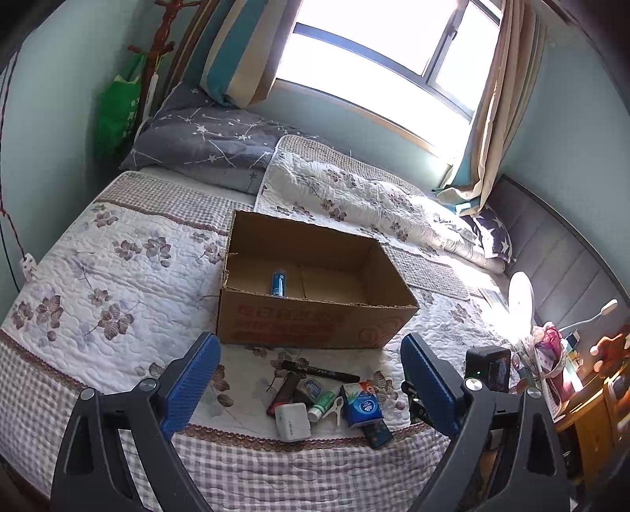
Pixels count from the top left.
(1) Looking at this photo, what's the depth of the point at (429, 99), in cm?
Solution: Roughly 108.5 centimetres.
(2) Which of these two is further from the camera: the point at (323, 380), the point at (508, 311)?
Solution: The point at (508, 311).
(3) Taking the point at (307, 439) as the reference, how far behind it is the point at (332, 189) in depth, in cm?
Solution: Roughly 55.4 centimetres.
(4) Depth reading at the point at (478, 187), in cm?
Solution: Roughly 106.1 centimetres.
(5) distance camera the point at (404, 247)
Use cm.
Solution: Roughly 85.8 centimetres.
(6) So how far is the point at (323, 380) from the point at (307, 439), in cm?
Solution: Roughly 10.6 centimetres.
